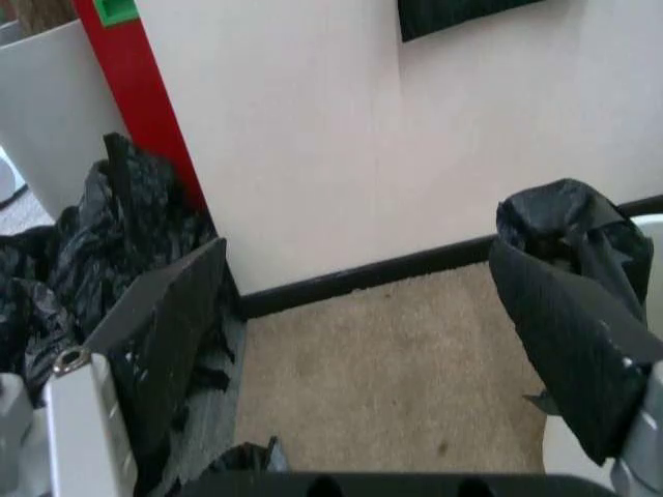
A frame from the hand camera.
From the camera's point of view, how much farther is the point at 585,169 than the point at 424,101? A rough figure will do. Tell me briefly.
Roughly 9 cm farther from the camera.
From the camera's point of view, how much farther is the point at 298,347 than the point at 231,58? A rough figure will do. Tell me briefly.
Roughly 20 cm farther from the camera.
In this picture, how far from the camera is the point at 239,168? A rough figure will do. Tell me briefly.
Estimated at 64 cm.
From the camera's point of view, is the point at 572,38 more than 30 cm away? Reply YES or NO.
YES
